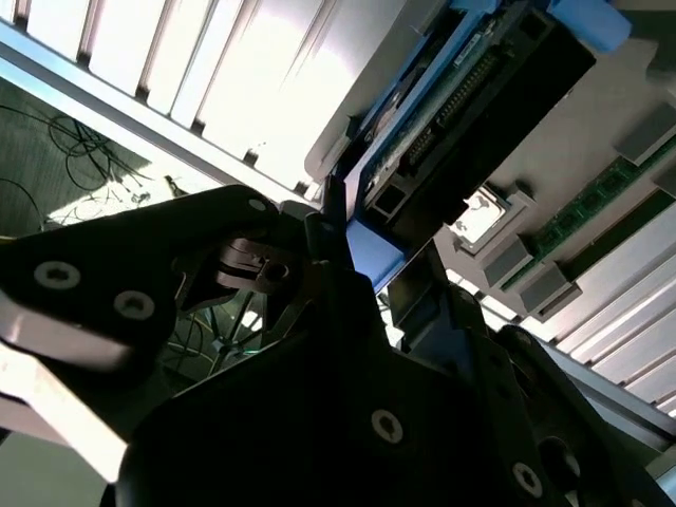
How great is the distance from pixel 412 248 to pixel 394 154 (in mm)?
29

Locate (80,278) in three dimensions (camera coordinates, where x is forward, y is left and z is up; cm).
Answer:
(6.7, 4.2, -0.4)

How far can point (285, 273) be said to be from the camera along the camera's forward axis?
4.47 inches

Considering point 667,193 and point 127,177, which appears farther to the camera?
point 127,177

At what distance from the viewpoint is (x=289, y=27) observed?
24.1 centimetres

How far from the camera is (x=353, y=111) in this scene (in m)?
0.260

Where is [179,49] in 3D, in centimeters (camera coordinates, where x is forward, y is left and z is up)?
(25.4, 9.7, 12.4)

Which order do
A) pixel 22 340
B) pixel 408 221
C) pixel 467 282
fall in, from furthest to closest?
1. pixel 467 282
2. pixel 408 221
3. pixel 22 340

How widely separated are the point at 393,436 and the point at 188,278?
0.056 m

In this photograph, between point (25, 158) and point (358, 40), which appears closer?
point (358, 40)

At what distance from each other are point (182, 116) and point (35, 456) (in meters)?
1.483

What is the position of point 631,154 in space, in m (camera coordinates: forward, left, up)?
(0.237, -0.169, 0.055)

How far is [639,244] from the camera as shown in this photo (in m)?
0.289

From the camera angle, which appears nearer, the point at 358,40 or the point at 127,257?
the point at 127,257

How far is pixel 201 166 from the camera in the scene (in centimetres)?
29.3

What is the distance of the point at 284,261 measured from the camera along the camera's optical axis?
111mm

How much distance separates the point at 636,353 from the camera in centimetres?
33.9

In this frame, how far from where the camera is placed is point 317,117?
0.267 meters

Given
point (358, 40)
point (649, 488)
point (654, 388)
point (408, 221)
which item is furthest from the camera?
point (654, 388)

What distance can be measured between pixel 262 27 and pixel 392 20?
0.247 ft

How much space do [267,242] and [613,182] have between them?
9.18 inches

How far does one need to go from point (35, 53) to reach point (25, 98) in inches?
44.24

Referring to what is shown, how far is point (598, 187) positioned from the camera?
0.838 feet
